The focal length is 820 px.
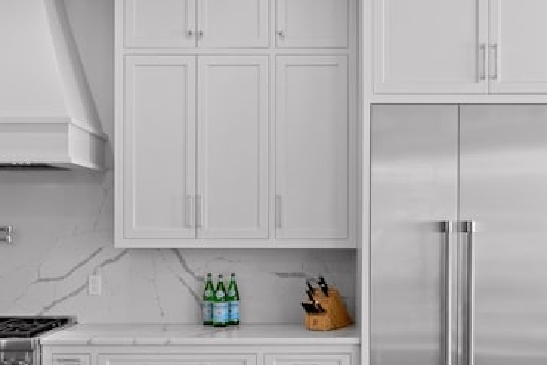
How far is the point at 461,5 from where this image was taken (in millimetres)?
3720

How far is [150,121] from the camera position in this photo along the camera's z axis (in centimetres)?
399

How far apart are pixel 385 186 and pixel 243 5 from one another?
113cm

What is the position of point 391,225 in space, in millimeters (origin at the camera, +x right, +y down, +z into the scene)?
(526, 192, 3650)

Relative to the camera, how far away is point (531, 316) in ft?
11.9

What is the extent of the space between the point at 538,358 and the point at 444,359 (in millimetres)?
427

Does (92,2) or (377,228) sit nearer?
(377,228)

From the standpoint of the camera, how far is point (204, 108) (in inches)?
157

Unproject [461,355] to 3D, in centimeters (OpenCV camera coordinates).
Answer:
(84, 77, 361)

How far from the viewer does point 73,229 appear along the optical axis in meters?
4.29

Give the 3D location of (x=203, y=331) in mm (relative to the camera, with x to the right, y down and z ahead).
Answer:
(-337, 717, 3920)

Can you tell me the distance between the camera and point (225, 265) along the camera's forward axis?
169 inches

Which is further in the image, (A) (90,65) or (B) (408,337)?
(A) (90,65)

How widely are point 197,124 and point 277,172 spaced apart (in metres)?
0.45

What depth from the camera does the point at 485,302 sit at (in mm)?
3613

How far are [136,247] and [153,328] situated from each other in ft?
1.39

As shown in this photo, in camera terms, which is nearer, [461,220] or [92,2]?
[461,220]

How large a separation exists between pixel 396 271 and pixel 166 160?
123cm

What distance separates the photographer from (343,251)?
14.0 ft

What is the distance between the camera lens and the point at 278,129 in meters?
3.97

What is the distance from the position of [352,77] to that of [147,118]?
1005 mm
